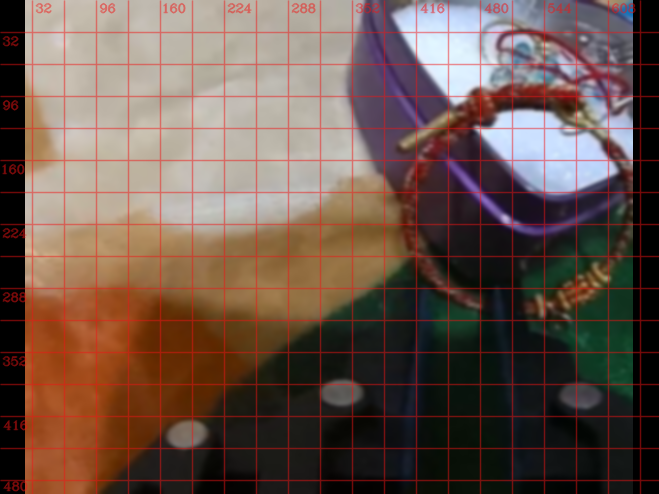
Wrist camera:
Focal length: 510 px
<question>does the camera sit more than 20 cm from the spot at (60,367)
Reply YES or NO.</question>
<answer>NO</answer>
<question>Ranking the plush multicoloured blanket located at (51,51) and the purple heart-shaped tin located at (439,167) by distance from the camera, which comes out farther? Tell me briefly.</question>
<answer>Probably the plush multicoloured blanket.</answer>
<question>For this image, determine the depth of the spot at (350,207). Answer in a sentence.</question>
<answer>It's roughly 12.2 cm from the lens.</answer>
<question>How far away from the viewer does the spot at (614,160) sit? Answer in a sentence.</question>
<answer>That's 9.2 cm.</answer>
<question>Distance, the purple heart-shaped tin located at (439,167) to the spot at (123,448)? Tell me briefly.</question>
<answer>Best guess: 9.1 cm.</answer>
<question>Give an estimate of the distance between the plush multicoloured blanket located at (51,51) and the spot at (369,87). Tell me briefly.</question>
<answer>Somewhere around 9.8 cm.</answer>
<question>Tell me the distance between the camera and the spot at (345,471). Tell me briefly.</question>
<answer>Looks like 7.4 cm.</answer>
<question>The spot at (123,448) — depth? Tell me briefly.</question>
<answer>9.5 cm from the camera.</answer>
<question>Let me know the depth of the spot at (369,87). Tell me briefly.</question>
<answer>Maybe 12.3 cm.</answer>
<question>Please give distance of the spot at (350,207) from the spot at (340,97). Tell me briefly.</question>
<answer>approx 3.9 cm</answer>
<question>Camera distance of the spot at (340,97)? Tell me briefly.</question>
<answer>Around 14.2 cm.</answer>
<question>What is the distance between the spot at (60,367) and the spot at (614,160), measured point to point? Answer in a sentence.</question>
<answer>They're about 12.9 cm apart.</answer>
